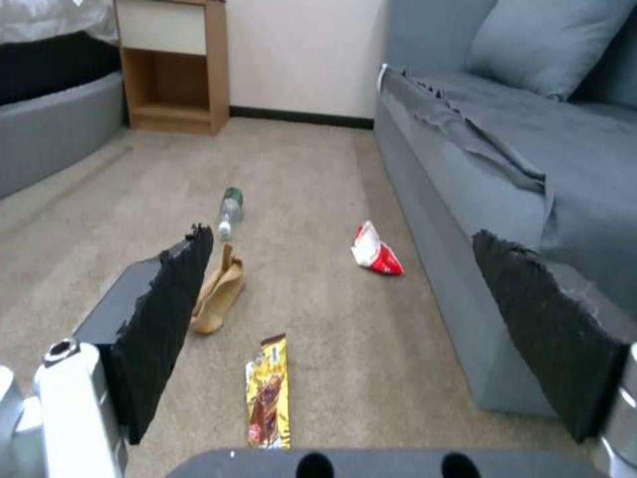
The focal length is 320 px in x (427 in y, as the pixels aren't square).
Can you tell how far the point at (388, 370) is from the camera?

About 0.605 m.

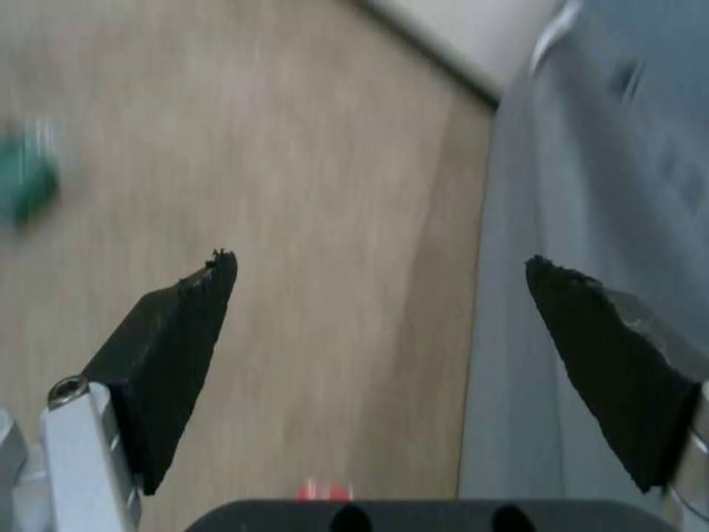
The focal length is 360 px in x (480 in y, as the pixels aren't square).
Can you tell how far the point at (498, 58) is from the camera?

About 1.029 m.

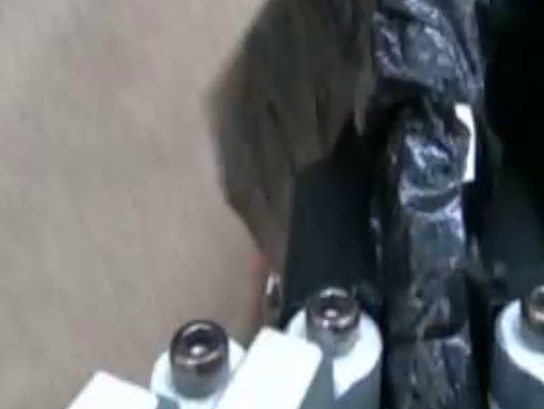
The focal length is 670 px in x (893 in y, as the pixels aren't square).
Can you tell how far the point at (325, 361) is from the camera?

About 0.085 m.

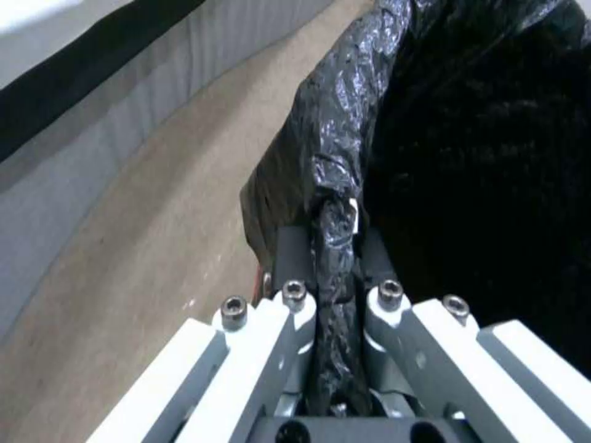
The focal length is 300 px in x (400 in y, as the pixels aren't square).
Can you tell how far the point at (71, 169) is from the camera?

About 0.402 m.

